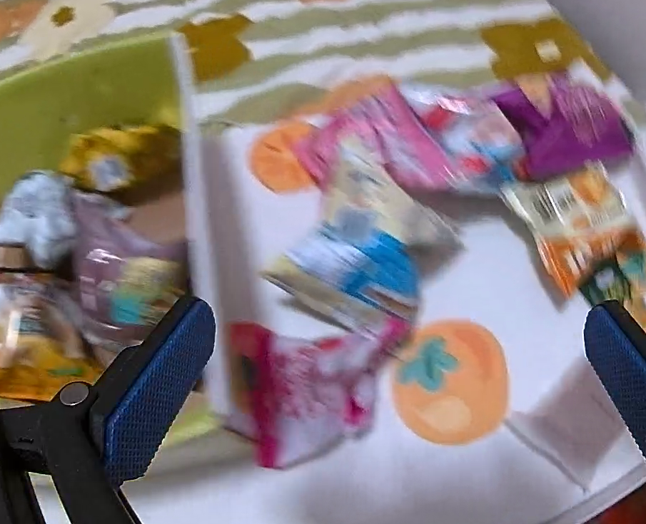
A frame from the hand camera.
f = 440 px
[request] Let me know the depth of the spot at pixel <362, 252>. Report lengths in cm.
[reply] It's about 27.7cm away.
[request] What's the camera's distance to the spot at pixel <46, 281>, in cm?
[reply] I'd say 27.7cm.
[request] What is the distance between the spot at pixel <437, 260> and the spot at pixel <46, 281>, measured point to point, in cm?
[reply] It comes to 30.5cm.
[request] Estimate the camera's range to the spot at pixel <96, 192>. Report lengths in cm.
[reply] Its depth is about 34.8cm.
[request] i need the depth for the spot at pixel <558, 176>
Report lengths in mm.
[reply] The camera is 336mm from the spot at pixel <558, 176>.
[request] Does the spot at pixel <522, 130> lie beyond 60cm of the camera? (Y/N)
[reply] N
